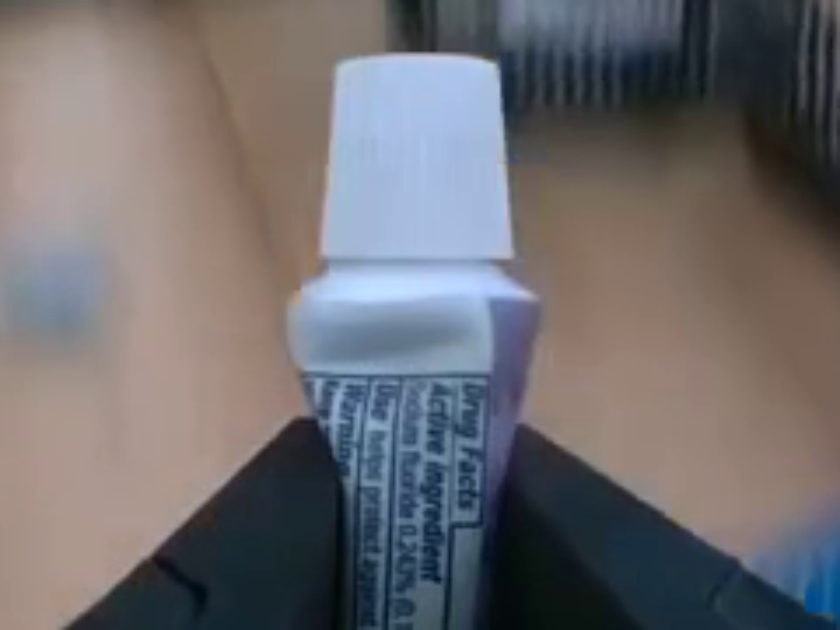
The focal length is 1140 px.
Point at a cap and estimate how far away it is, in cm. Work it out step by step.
Pixel: (418, 134)
Edge pixels: (330, 159), (505, 159)
Size in pixels = 505 − 330 = 175 px
Physical size ≈ 1.5 cm
Depth = focal length × physical size / size in pixels = 1140 × 1.5 / 175 = 9.8 cm
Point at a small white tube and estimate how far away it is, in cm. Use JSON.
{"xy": [411, 316], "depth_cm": 9.1}
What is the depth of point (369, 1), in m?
0.495
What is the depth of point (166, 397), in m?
0.331
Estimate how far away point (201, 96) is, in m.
0.452
